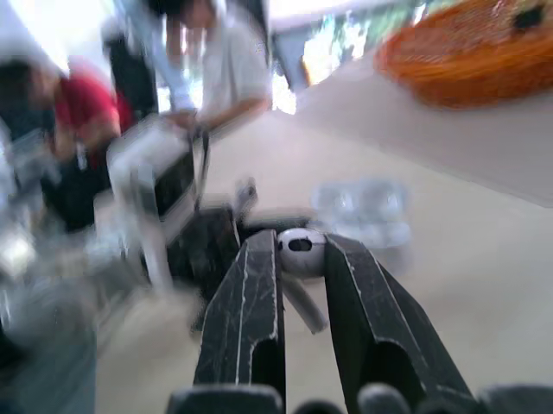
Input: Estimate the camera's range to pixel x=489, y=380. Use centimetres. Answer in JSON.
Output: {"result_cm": 18.8}
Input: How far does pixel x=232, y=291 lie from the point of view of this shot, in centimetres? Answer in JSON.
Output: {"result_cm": 6.7}
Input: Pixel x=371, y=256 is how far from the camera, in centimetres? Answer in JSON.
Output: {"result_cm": 7.9}
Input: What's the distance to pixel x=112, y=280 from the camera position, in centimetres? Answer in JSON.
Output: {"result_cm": 26.6}
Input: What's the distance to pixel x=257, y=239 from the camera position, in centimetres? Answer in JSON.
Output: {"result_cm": 8.8}
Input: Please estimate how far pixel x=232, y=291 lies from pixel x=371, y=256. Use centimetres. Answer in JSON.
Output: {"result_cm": 3.3}
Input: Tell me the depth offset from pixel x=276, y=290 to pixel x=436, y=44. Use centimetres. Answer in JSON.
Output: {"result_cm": 44.4}
